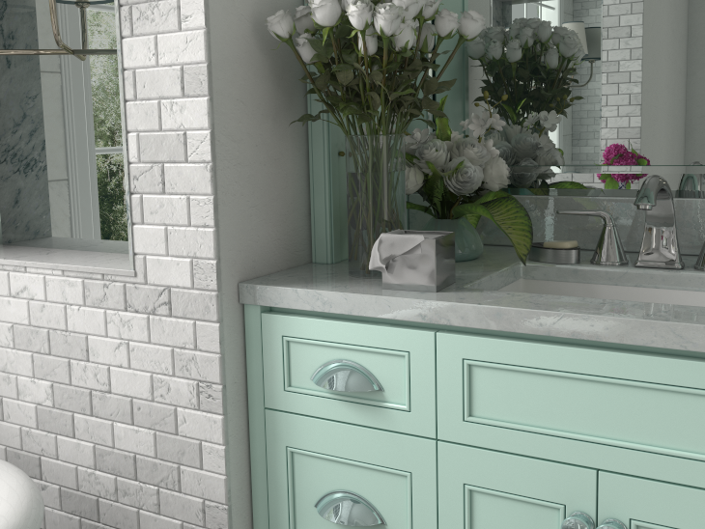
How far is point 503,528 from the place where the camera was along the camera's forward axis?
162 centimetres

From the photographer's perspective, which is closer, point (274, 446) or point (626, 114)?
point (274, 446)

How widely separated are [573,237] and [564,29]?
1.69 ft

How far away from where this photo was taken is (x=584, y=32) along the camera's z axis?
82.6 inches

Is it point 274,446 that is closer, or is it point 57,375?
point 274,446

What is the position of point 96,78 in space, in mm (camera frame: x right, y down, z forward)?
(-641, -465, 2096)

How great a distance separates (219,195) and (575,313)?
0.74 meters

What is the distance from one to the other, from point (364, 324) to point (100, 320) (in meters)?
0.66

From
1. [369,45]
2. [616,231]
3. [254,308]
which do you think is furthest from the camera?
[616,231]

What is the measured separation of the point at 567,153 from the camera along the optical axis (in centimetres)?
217

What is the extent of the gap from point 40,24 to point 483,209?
1.24 m

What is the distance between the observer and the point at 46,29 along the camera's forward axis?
216 centimetres

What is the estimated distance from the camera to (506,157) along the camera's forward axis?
2245 millimetres

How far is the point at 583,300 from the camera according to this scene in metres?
1.58

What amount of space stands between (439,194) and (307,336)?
0.50 metres

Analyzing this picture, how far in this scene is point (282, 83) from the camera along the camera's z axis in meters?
1.93

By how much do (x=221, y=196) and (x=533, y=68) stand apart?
908mm

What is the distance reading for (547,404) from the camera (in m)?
1.54

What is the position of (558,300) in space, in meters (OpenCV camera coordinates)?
(0.37, 0.07, 1.58)

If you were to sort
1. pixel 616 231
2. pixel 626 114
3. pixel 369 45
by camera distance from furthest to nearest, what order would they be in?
pixel 626 114 > pixel 616 231 > pixel 369 45

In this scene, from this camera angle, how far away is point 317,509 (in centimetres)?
181

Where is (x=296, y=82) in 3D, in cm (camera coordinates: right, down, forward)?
(-13, -42, 197)

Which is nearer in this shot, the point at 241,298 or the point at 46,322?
the point at 241,298
